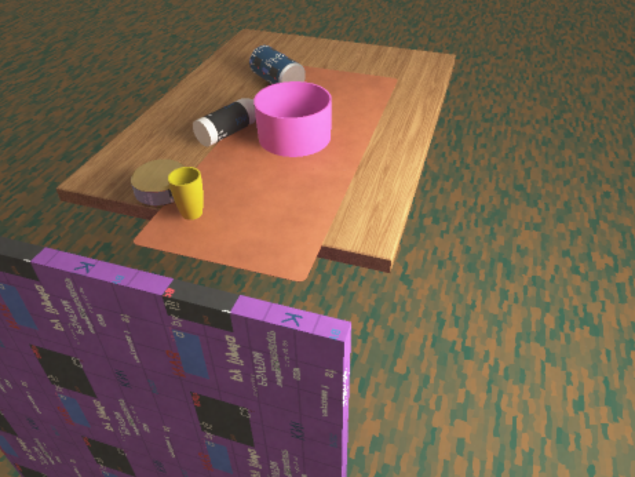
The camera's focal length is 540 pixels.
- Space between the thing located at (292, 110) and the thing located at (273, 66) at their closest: 8.5 cm
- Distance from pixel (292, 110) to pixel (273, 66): 12.8 cm
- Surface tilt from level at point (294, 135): 89 deg
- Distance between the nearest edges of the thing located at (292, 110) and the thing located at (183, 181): 17.0 cm
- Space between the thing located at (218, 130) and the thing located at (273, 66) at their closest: 6.6 cm
